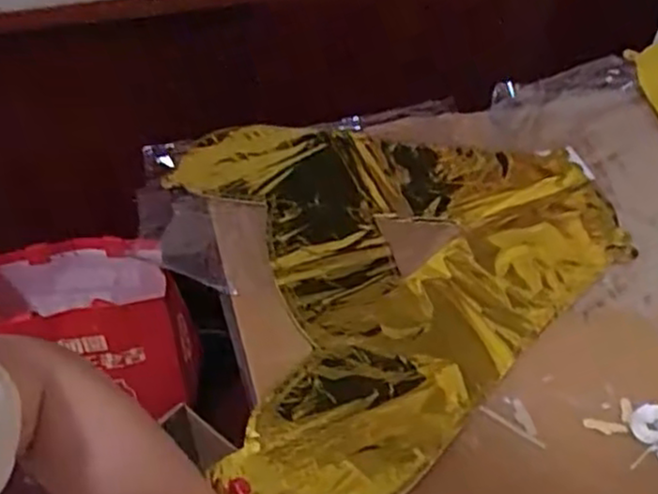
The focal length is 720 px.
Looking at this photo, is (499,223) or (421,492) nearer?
(421,492)

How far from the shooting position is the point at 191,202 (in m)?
0.638

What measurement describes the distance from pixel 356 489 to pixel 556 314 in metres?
0.208

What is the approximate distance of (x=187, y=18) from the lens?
1010 millimetres

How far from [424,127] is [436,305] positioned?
22.6cm

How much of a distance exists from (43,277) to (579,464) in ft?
3.055

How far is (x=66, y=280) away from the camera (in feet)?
3.782

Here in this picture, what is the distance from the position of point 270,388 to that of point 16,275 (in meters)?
0.796

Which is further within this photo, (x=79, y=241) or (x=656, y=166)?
(x=79, y=241)

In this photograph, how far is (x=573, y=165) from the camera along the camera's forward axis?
663 mm

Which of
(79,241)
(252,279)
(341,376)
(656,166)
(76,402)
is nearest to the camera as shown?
(76,402)

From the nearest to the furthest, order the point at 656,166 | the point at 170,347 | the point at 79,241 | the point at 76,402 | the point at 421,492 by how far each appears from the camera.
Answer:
the point at 76,402 < the point at 421,492 < the point at 656,166 < the point at 170,347 < the point at 79,241

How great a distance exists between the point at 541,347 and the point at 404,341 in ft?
0.319

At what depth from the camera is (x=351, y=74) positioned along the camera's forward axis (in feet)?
3.720

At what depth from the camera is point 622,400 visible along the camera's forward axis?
0.492m

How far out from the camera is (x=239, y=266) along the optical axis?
1.842 ft

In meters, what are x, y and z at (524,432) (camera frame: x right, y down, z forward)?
(0.129, 0.123, 0.482)

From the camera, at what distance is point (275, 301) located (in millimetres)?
552

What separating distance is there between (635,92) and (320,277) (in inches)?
15.33

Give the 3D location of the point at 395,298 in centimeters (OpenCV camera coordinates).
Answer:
(5.1, 3.9, 55.5)

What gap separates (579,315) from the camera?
54.3cm

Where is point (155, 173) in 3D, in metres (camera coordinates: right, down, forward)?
(-0.173, -0.073, 0.720)

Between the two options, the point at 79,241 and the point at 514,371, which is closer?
the point at 514,371
